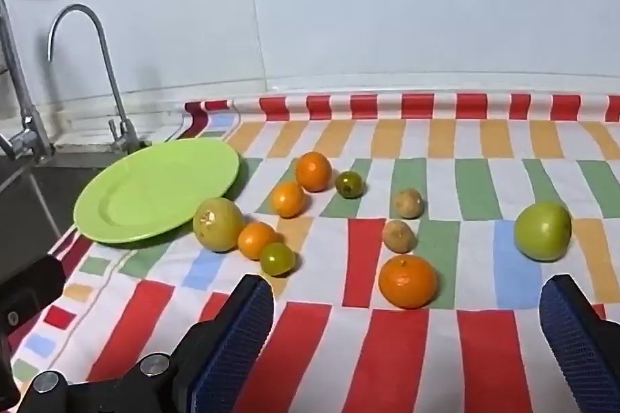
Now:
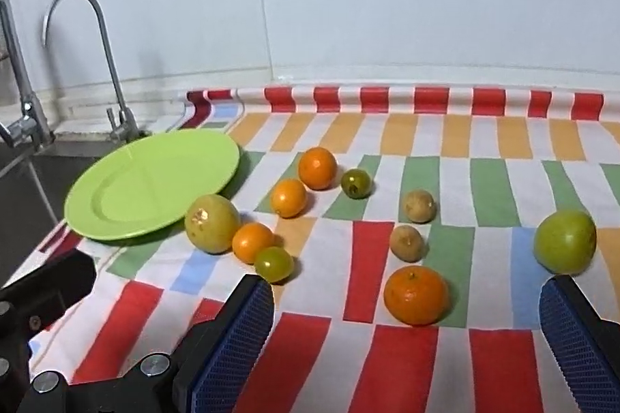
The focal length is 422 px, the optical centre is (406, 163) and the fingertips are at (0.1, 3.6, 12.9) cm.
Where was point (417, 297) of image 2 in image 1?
[409, 282]
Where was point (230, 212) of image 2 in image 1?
[234, 213]
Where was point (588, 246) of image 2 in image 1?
[563, 234]
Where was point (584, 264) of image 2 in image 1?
[560, 251]
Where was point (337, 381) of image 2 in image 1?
[339, 360]
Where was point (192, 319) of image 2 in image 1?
[199, 315]
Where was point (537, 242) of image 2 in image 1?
[516, 232]
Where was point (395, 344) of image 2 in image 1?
[391, 326]
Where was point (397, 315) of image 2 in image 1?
[391, 299]
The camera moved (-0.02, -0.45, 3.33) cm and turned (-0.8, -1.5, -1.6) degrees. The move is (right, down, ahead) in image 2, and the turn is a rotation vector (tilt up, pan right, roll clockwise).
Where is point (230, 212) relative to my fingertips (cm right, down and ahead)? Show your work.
In image 1: (234, 213)
Lens distortion: small
With the camera's turn undone = (234, 213) rotated by (0.8, 1.5, 1.6) degrees = (246, 202)
Parallax in x = 246 − 230 = 16 px
Pixels from centre = 246 − 406 = -160 px
Depth = (focal length × move right − pixels from centre × move ahead) / parallax = (422 × (-0.02) − (-160) × 3.33) / 16 = (-8.44 − (-532.8)) / 16 = 524.36 / 16 = 32.8 cm
Right of the camera ≈ -14.7 cm
Down from the camera ≈ 4.1 cm
From the fingertips = (right, down, depth) − fingertips = (-14.7, 4.1, 32.8) − (0.1, 3.6, 12.9) = (-14.8, 0.5, 19.9) cm
Would closing now pinch that exact spot? no
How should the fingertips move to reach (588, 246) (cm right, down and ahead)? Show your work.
In image 1: (563, 234)
Lens distortion: too large to triangulate
Estimated depth ≈ 28.0 cm
Right of the camera ≈ 13.1 cm
Down from the camera ≈ 6.0 cm
From the fingertips = (right, down, depth) − fingertips = (13.1, 6.0, 28.0) − (0.1, 3.6, 12.9) = (13.0, 2.4, 15.1) cm
Would closing now pinch that exact spot? no
